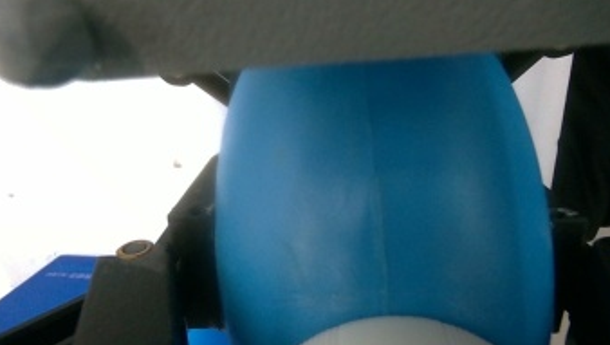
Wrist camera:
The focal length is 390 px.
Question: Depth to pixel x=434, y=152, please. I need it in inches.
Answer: 2.5 inches.

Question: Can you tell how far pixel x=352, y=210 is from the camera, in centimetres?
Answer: 6.4 centimetres.

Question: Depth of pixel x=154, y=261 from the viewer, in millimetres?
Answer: 72 millimetres.

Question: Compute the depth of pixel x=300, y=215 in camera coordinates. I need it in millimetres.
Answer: 66 millimetres.

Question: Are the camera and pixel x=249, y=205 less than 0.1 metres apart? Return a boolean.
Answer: True

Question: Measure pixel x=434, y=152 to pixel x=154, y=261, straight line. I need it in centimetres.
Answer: 5.3 centimetres.

